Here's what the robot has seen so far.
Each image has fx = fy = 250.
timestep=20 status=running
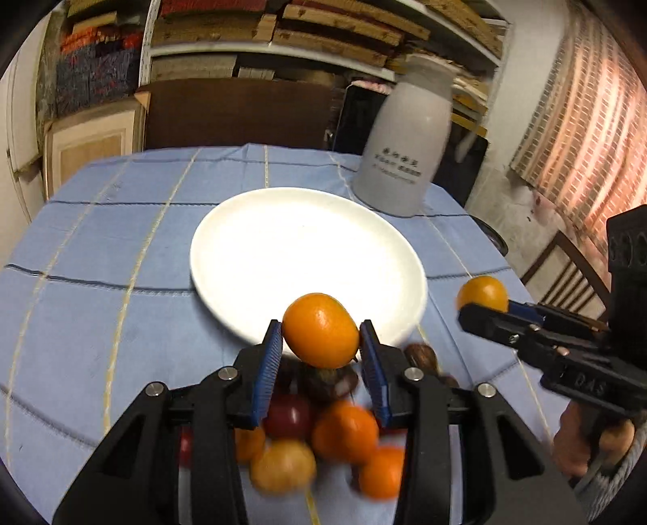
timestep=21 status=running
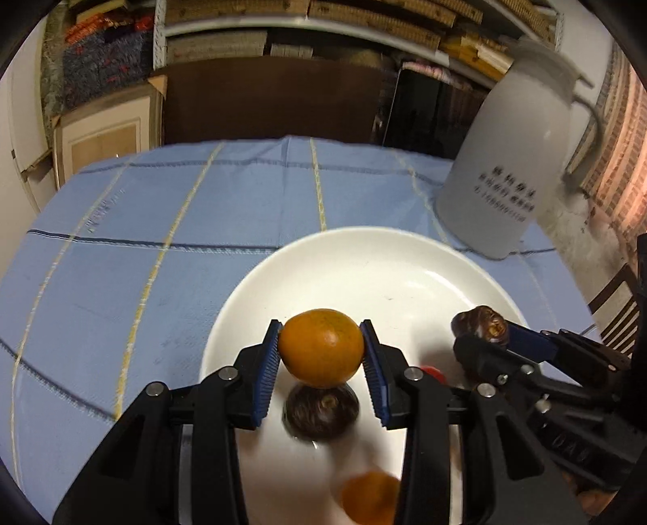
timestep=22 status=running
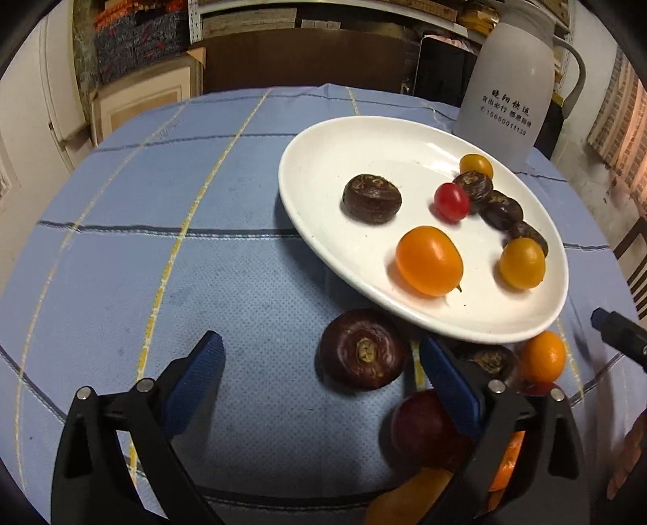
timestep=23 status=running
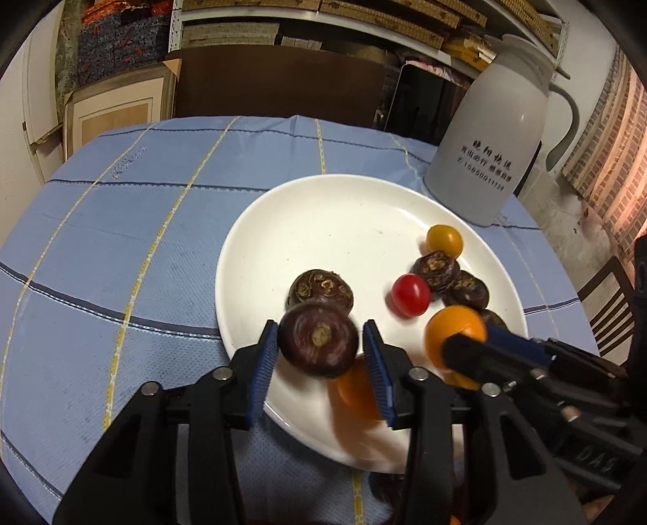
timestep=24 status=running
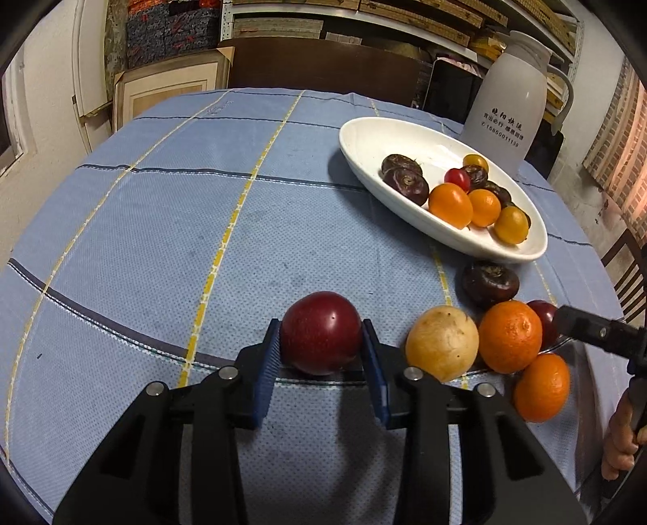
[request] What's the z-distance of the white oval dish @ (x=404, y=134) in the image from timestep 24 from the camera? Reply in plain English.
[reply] Measured from the camera, the white oval dish @ (x=404, y=134) in the image from timestep 24 is 11.7 inches away.
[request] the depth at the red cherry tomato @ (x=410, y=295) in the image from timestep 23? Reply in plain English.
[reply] The red cherry tomato @ (x=410, y=295) in the image from timestep 23 sits 6.5 inches from the camera.
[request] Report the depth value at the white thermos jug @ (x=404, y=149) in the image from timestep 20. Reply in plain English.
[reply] The white thermos jug @ (x=404, y=149) in the image from timestep 20 is at a depth of 14.0 inches.
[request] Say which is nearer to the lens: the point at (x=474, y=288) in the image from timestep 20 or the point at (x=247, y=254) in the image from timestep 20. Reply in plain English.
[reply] Measured from the camera, the closer of the point at (x=474, y=288) in the image from timestep 20 and the point at (x=247, y=254) in the image from timestep 20 is the point at (x=474, y=288) in the image from timestep 20.
